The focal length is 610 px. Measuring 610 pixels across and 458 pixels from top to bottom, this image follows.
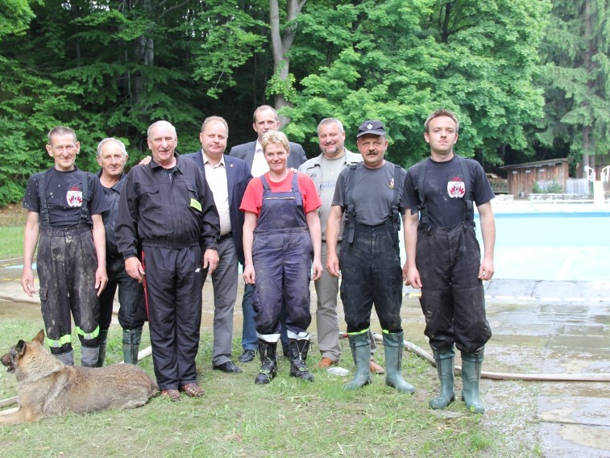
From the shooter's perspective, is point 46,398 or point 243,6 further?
point 243,6

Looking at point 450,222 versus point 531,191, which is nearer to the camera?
point 450,222

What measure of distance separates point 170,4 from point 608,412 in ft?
75.6

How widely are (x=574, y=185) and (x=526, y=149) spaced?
4.79m

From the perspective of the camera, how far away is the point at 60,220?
4316 millimetres

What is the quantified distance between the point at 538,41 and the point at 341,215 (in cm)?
2218

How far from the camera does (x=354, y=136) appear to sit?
69.2ft

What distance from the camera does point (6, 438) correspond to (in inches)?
138

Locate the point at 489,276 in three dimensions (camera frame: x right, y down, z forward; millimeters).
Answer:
(1152, 294, 3852)

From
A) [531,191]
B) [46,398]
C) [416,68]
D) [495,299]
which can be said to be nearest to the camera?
[46,398]

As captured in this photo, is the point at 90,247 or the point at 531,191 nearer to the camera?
the point at 90,247

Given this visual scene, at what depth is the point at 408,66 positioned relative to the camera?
21.1 metres

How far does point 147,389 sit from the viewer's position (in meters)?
4.12

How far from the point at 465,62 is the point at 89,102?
13.3 metres

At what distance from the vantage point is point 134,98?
21988 millimetres

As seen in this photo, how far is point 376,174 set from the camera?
438 centimetres

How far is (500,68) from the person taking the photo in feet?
76.0

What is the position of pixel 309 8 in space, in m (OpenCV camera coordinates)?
(0.17, -7.77, 21.59)

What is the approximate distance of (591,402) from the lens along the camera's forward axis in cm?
401

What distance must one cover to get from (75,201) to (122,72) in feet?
59.7

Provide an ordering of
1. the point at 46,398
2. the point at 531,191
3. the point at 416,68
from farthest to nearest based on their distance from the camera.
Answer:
1. the point at 531,191
2. the point at 416,68
3. the point at 46,398

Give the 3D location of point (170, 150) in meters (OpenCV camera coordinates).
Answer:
(-0.93, -0.54, 4.22)

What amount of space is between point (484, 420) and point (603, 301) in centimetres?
447
